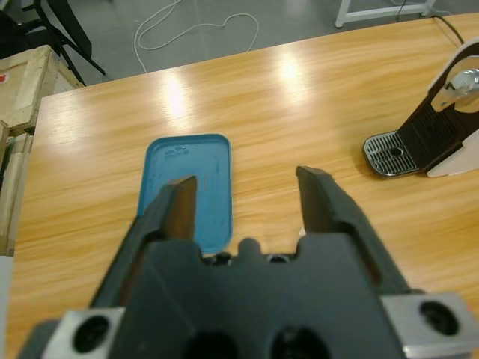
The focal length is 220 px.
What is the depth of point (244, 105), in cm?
48.5
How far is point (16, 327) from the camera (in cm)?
34.8
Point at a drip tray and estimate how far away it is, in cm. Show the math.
Pixel: (386, 152)
Endpoints: (376, 135), (399, 175)
Size in the image = √((399 − 376)² + (175 − 135)²) = 46 px
Real size ≈ 8.2 cm
Depth = focal length × real size ÷ size in the image = 220 × 8.2 ÷ 46 = 39.2 cm
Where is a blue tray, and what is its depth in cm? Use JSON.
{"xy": [202, 156], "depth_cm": 44.2}
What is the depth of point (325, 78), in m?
0.50
